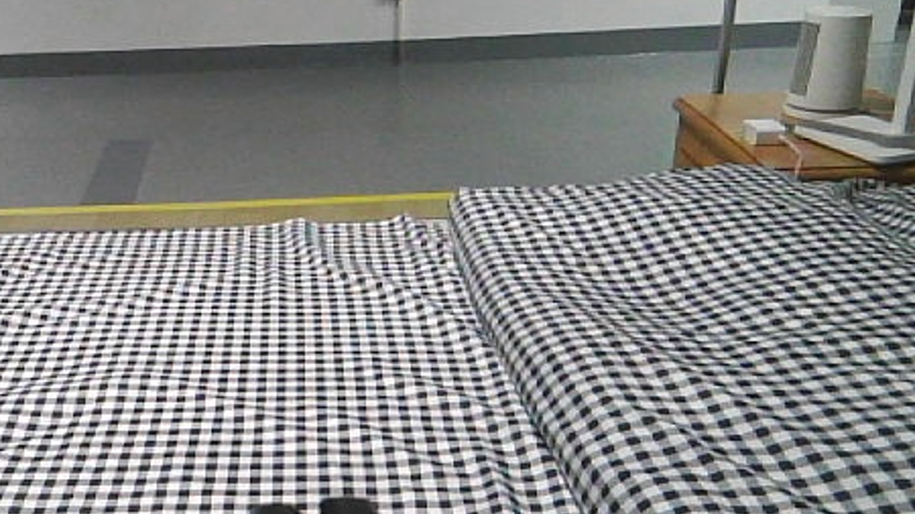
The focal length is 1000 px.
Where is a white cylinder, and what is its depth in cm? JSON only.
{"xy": [828, 82], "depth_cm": 183.4}
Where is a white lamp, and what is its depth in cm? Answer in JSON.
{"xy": [883, 143], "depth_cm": 167.9}
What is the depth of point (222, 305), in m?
1.24
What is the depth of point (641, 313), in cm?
105.3
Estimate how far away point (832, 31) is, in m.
1.79
